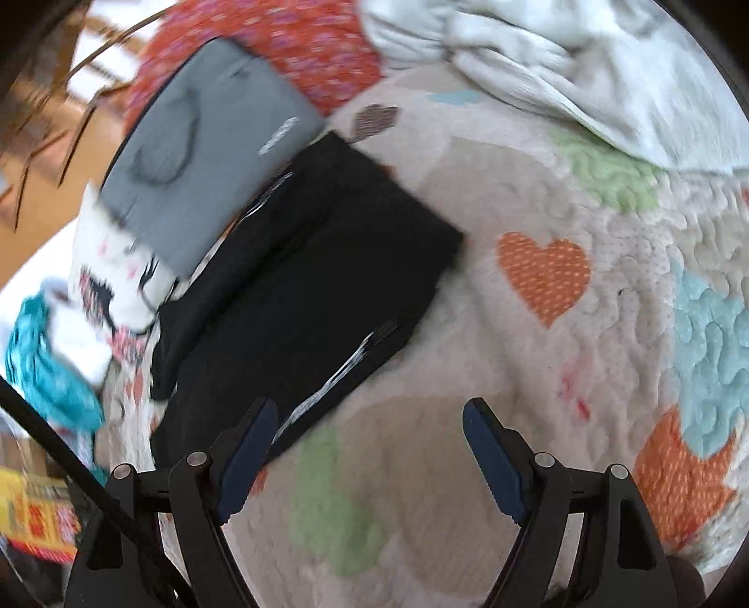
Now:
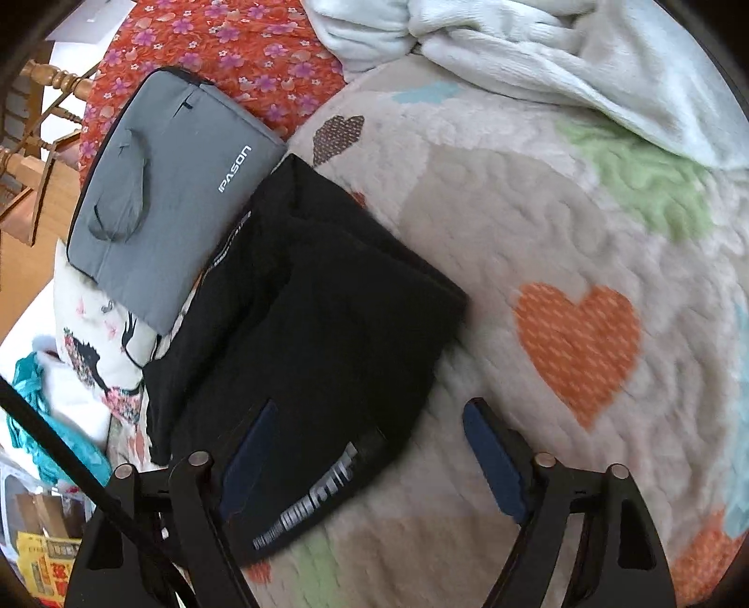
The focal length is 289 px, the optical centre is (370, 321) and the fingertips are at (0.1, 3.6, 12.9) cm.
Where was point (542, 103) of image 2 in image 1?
[539, 114]
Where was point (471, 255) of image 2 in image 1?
[470, 212]
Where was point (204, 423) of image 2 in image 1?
[220, 348]
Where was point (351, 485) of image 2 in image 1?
[362, 367]
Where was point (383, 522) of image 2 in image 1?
[386, 399]
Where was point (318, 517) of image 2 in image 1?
[325, 408]
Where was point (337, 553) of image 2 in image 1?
[338, 438]
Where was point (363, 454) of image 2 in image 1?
[377, 337]
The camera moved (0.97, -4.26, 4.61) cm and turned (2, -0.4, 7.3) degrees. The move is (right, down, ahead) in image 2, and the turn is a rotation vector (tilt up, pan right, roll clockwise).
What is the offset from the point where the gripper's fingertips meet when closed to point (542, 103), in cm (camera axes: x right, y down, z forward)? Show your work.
In image 1: (539, 114)
Lens distortion: too large to triangulate
Estimated depth ≈ 11.7 cm
Right of the camera ≈ 10.8 cm
Down from the camera ≈ -13.8 cm
From the fingertips = (right, down, depth) - fingertips = (10.8, -13.8, 11.7) - (0.1, 3.6, 12.9) = (10.7, -17.4, -1.2) cm
If I closed now, would that point be between the fingertips? no
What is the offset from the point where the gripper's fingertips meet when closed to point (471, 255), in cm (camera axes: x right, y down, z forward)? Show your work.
In image 1: (470, 212)
Lens distortion: too large to triangulate
Estimated depth ≈ 13.1 cm
Right of the camera ≈ 4.9 cm
Down from the camera ≈ -3.2 cm
From the fingertips = (right, down, depth) - fingertips = (4.9, -3.2, 13.1) - (0.1, 3.6, 12.9) = (4.8, -6.8, 0.2) cm
If I closed now, would that point be between the fingertips? no
